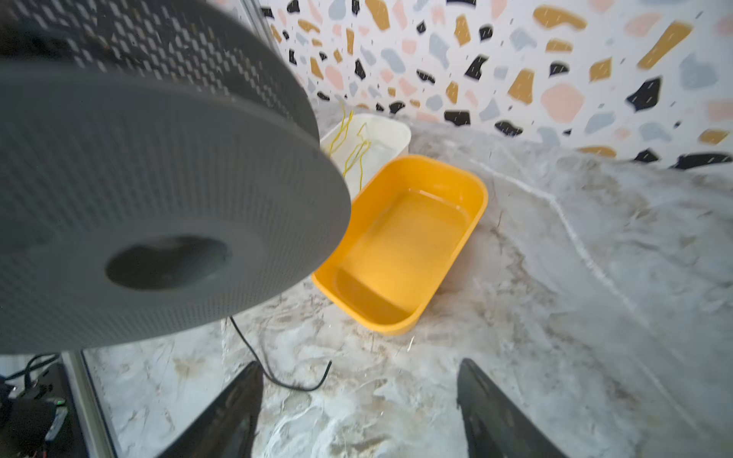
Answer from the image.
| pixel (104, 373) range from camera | 39.9 cm |
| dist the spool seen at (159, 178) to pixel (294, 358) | 31.1 cm |
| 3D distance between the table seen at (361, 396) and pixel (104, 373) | 41.2 cm |
